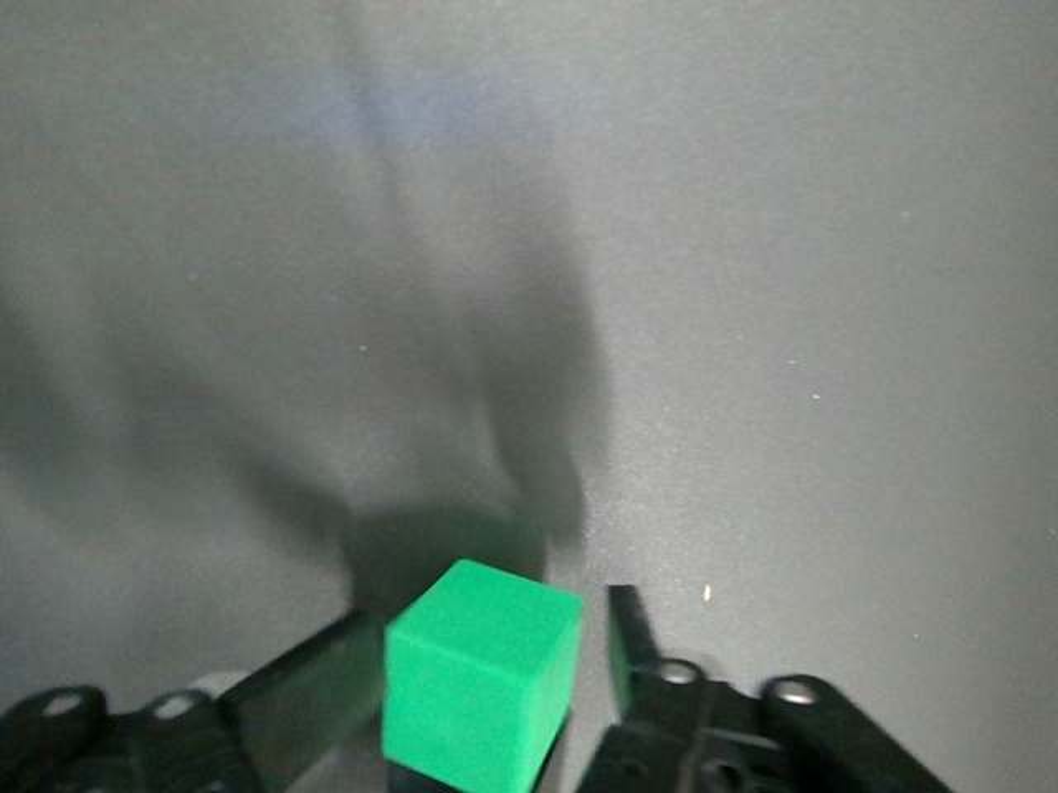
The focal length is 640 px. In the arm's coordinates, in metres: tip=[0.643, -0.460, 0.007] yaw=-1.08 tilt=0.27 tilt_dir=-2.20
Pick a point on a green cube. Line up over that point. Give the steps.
Green cube: at (483, 651)
Where the gripper would land: (493, 645)
Gap right in the picture ≈ -0.004 m
Gap up in the picture ≈ 0.022 m
Picture right, in the arm's axes = (cos(yaw), sin(yaw)) = (cos(-1.08), sin(-1.08)) = (0.471, -0.882)
Picture up, in the arm's axes = (-sin(yaw), cos(yaw)) = (0.882, 0.471)
Move = gap right × picture right + gap up × picture up = -0.004 × (0.471, -0.882) + 0.022 × (0.882, 0.471) = (0.018, 0.014) m
Goal = tip + move = (0.643, -0.460) + (0.018, 0.014) = (0.661, -0.446) m
Distance to move = √(0.018² + 0.014²) = 0.023 m
Lined up already (within 0.02 m)? 0.023 ≥ 0.02, so no
